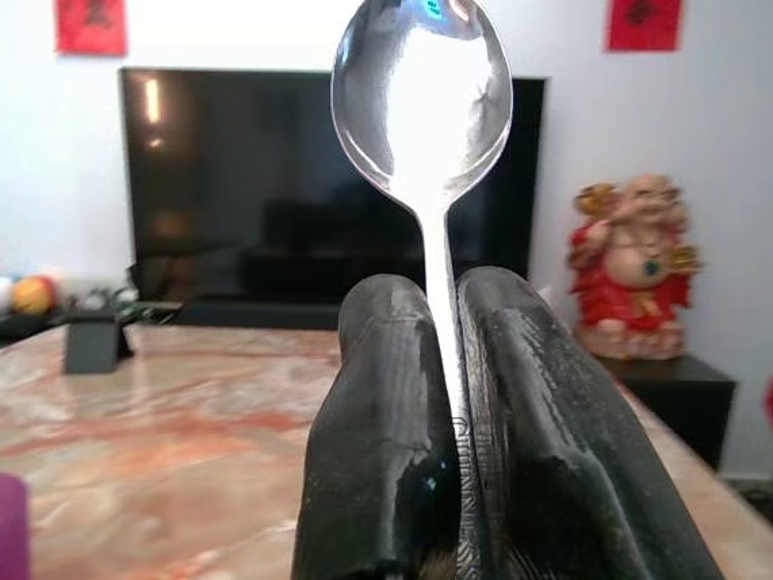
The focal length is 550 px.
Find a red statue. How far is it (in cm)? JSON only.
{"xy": [632, 260], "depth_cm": 132.1}
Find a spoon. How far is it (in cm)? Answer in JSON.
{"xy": [423, 95], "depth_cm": 11.8}
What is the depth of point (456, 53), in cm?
11.9
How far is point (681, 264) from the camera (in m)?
1.318
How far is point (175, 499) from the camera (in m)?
0.421
